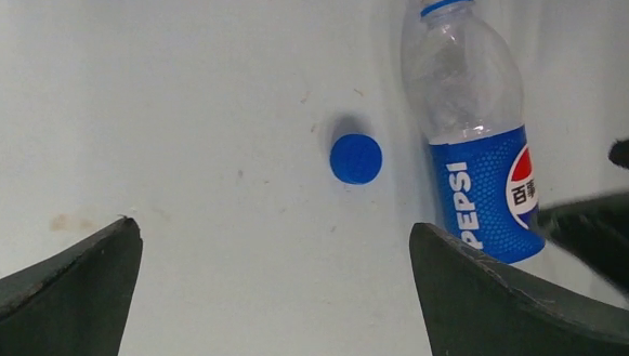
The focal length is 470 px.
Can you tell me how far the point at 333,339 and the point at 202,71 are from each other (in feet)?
0.591

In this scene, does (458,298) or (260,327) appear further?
(260,327)

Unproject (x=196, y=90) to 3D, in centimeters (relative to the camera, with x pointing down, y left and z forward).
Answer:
(-4.6, 6.3, 24.1)

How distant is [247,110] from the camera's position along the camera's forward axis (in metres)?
0.255

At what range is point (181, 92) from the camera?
23.8 centimetres

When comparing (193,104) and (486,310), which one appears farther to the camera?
(193,104)

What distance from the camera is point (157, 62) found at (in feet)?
0.758

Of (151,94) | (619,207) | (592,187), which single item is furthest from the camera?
(592,187)

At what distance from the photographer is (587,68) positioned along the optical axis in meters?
0.375

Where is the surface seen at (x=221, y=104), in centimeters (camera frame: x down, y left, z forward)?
(-4.0, 5.1, 24.8)

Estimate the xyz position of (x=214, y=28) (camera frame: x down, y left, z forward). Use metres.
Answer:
(-0.079, 0.053, 0.243)

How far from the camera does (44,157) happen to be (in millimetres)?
212

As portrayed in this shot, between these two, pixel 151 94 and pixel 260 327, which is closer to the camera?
pixel 151 94

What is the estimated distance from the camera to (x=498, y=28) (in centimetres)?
33.2

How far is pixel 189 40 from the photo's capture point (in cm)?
23.8

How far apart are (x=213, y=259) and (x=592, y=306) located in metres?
0.199

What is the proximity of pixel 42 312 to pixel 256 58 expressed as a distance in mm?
192

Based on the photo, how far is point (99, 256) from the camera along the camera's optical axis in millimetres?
114

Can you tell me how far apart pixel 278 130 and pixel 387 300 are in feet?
0.442

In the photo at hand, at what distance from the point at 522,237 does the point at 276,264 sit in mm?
144

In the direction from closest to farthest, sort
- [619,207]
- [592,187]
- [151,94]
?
[619,207]
[151,94]
[592,187]

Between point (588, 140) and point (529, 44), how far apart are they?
9.8 cm

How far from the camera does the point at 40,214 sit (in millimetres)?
213
